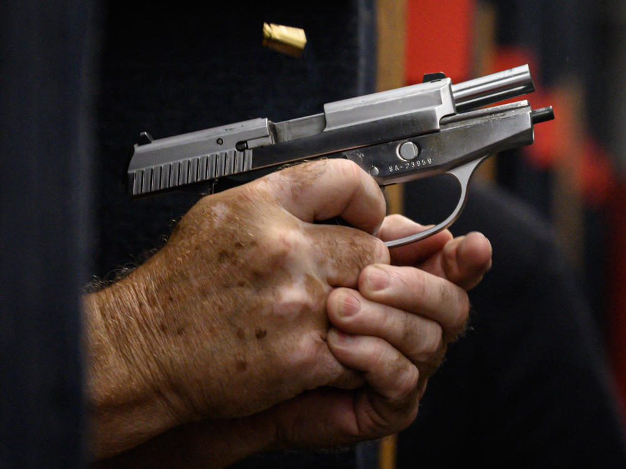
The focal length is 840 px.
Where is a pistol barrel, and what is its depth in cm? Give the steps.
Location: (492, 88)
Edge pixels: (454, 99), (531, 77)
Size in pixels = √((531 - 454)² + (99 - 77)²) = 80 px
True size ≈ 2.9 cm
Depth = focal length · true size / size in pixels = 840 · 2.9 / 80 = 30.4 cm
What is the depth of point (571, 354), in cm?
40.6
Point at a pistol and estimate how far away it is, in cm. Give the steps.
Location: (356, 137)
Edge pixels: (128, 168), (553, 115)
Size in pixels = √((553 - 128)² + (168 - 115)²) = 428 px
True size ≈ 16.1 cm
Depth = focal length · true size / size in pixels = 840 · 16.1 / 428 = 31.6 cm
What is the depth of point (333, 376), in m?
0.30
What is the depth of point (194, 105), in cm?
35.9
